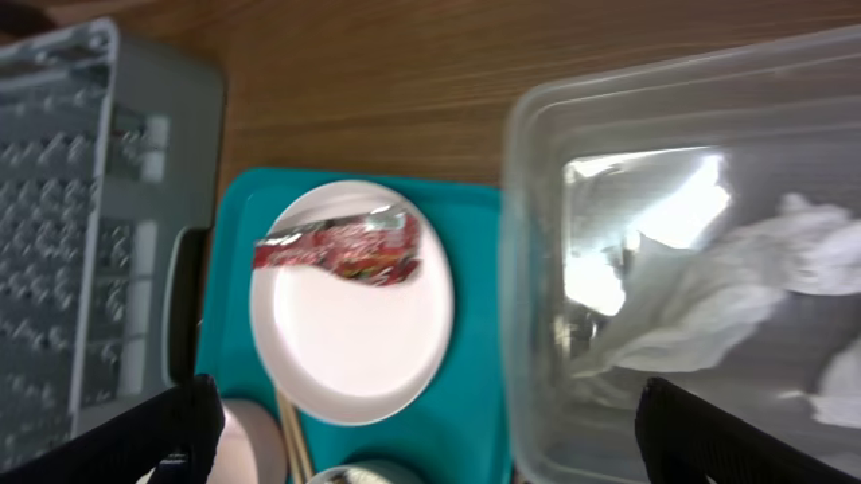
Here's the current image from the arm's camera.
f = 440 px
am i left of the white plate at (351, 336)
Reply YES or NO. NO.
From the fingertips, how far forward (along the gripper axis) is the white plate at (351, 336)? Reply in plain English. Looks like 21.7 cm.
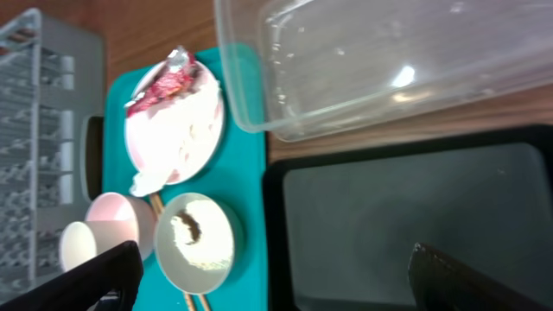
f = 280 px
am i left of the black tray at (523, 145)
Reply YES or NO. YES.
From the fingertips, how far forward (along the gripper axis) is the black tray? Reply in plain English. Looks like 16.2 cm.
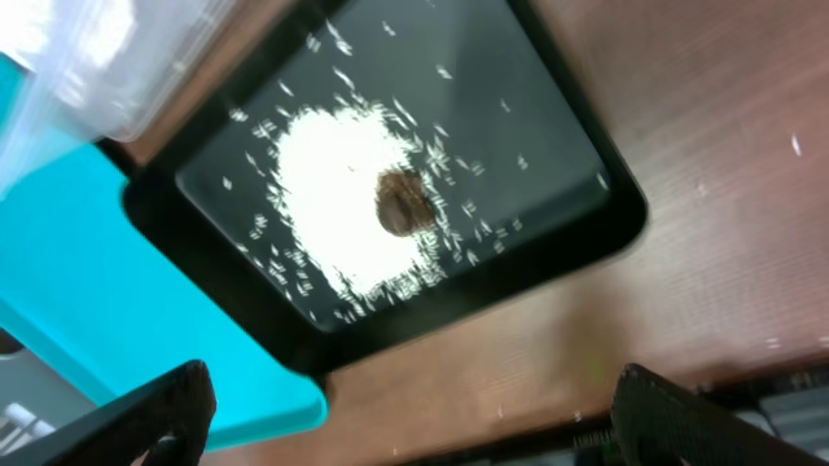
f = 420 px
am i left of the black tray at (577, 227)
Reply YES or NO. YES.
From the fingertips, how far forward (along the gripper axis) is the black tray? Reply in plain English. Looks like 15.4 cm.
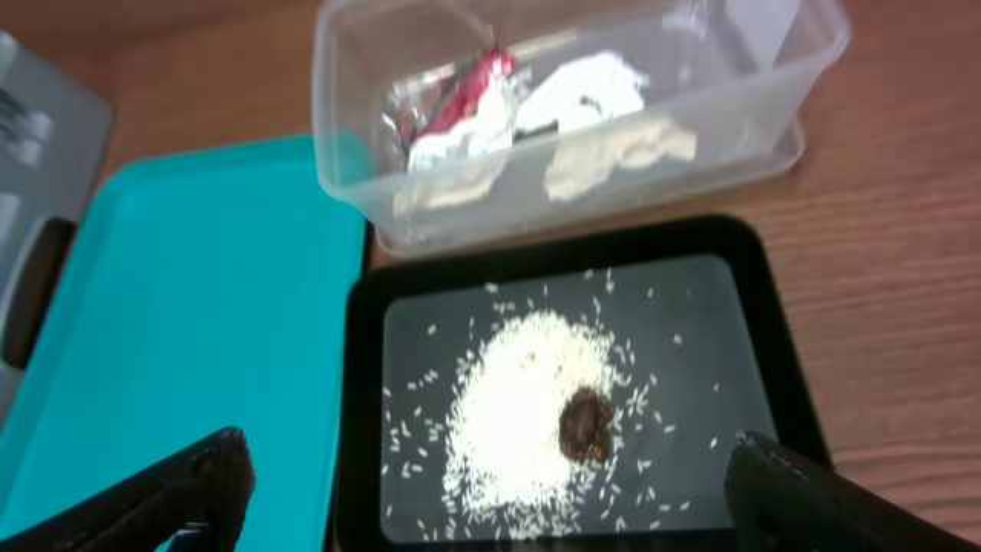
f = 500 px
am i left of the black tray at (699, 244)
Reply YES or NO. YES.
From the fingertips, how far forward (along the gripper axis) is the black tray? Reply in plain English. Looks like 24.1 cm.
